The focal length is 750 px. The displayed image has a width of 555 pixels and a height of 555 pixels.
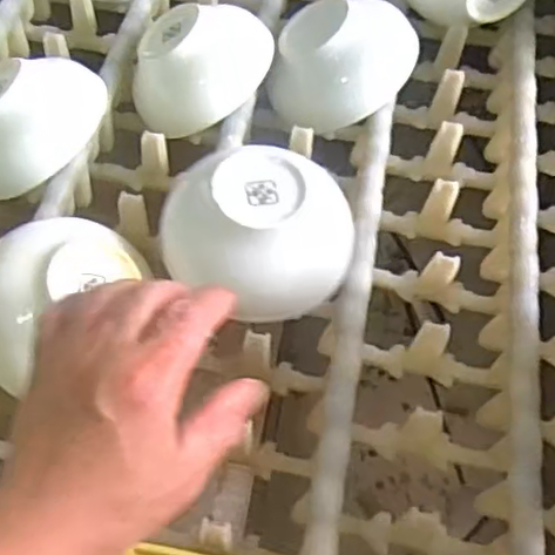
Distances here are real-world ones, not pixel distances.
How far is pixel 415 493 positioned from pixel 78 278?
56.4 cm

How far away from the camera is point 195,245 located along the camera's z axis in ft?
1.44

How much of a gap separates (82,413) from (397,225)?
0.30 m

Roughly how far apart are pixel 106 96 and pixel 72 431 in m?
0.30

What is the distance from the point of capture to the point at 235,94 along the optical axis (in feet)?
1.70

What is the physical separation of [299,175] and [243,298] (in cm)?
7.9

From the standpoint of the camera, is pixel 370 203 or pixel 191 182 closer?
pixel 191 182

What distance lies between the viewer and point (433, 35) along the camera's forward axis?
2.067 feet

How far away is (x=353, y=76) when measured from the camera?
52.2 cm

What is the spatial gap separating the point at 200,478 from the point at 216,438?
0.02 meters

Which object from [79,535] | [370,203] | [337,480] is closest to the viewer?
[79,535]

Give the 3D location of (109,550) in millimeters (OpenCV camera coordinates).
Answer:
(-66, 108, 302)

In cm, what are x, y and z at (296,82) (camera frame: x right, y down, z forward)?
(1.4, -14.3, 54.2)

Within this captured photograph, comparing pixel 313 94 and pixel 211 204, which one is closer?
pixel 211 204

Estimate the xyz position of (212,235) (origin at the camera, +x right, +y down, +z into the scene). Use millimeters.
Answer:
(-37, -24, 427)

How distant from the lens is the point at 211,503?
68.6 centimetres

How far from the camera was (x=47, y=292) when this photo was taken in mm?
400

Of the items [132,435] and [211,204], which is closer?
[132,435]

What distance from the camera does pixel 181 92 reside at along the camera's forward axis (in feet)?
1.72

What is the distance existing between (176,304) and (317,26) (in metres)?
0.29

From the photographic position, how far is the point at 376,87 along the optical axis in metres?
0.53

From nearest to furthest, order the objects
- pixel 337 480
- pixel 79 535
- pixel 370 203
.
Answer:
pixel 79 535 → pixel 337 480 → pixel 370 203

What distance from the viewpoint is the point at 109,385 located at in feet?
0.99
